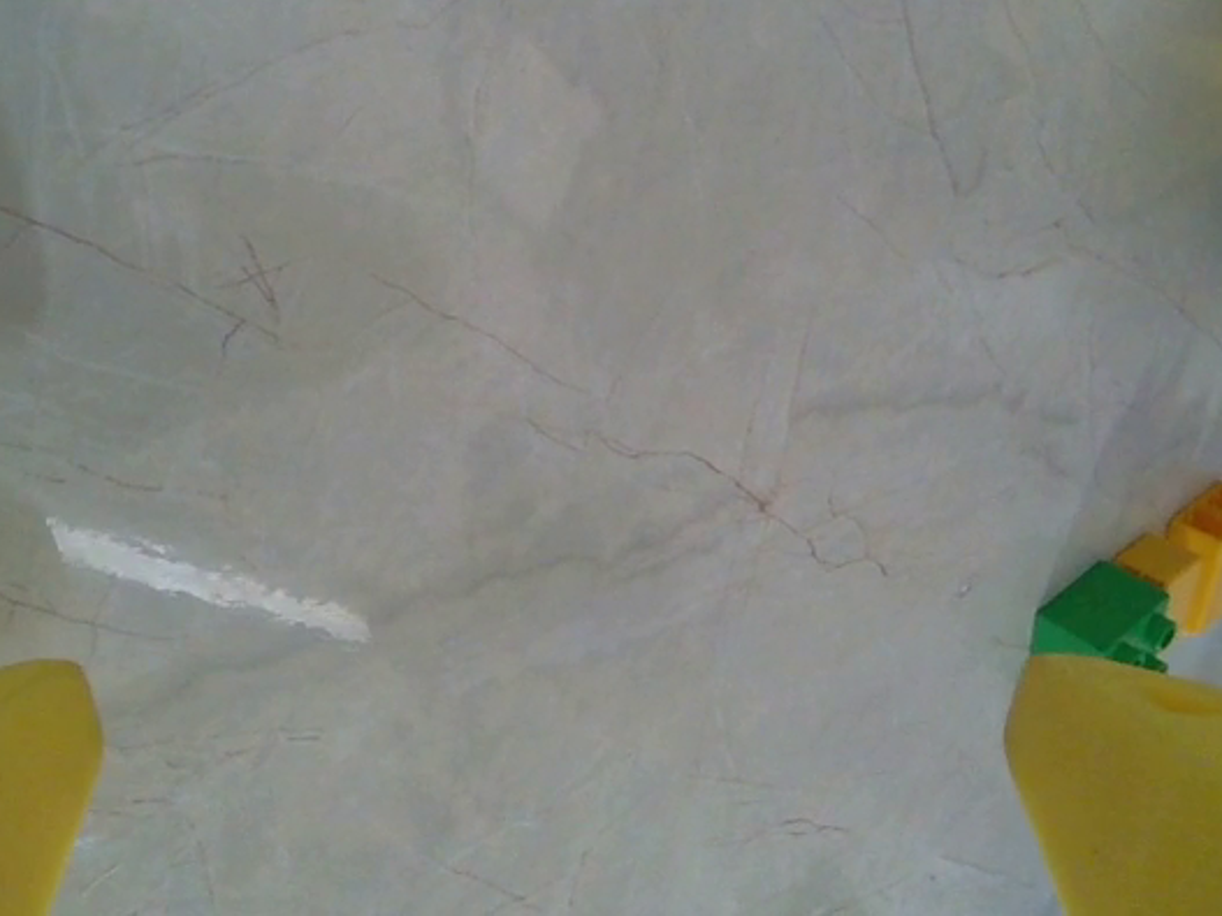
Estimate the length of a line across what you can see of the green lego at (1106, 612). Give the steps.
Real size ≈ 3.6 cm
Opposite edges: (1046, 603), (1172, 622)
Apparent size = √((1172 − 1046)² + (622 − 603)²) = 127 px
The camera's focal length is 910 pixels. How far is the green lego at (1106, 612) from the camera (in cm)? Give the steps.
Distance = focal length × real size / apparent size = 910 × 3.6 / 127 = 25.8 cm
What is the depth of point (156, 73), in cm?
8.9
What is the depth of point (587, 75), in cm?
11.6
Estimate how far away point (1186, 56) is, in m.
0.192
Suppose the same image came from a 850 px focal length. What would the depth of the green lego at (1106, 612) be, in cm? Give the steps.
Distance = focal length × real size / apparent size = 850 × 3.6 / 127 = 24.1 cm
